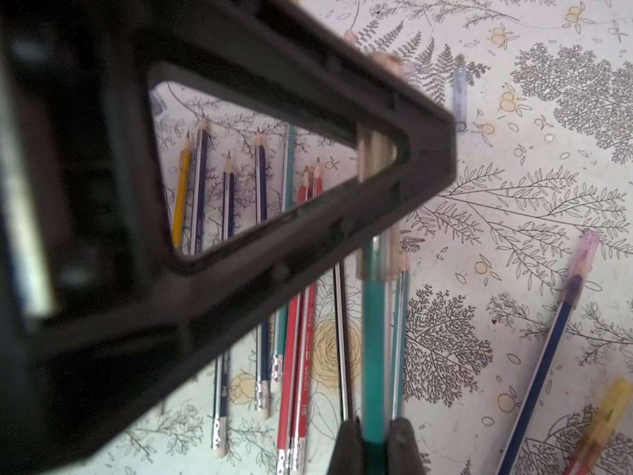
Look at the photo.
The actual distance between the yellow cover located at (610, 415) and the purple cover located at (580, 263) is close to 0.077 metres.
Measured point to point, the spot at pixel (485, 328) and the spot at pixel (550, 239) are 0.068 metres apart.
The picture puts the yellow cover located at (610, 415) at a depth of 0.145 metres.
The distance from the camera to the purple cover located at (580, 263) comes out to 0.173 metres.
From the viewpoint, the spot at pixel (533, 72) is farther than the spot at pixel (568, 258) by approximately 0.052 metres.
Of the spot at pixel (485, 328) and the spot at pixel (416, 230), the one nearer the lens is the spot at pixel (485, 328).
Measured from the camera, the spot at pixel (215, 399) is 0.198 metres away.
